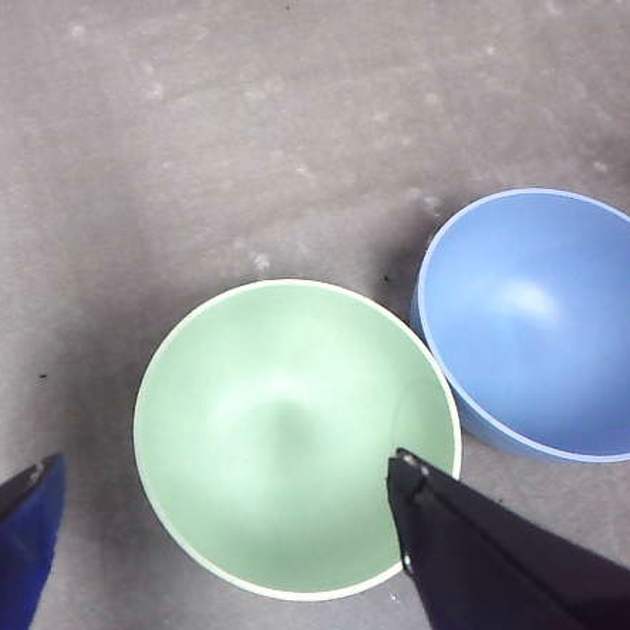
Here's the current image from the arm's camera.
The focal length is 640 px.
Projected onto the approach axis, the distance from the fingertips to the green bowl located at (296, 434) comes to 8.2 in.
The sideways correction needed to align the end effector with the green bowl located at (296, 434) is 1.5 in right.
